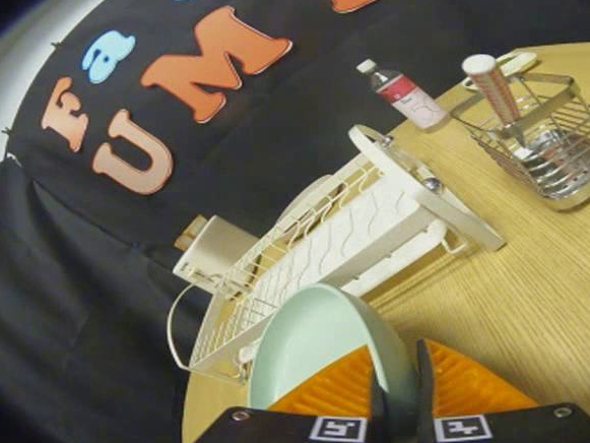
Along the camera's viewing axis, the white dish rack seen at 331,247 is 43.7 cm out.
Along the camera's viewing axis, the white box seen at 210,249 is 72.7 cm out.
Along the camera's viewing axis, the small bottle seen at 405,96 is 47.8 cm out.
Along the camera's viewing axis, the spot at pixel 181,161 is 91.4 cm out.
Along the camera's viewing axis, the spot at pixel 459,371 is 9.3 cm out.
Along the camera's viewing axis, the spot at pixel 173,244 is 110.6 cm out.
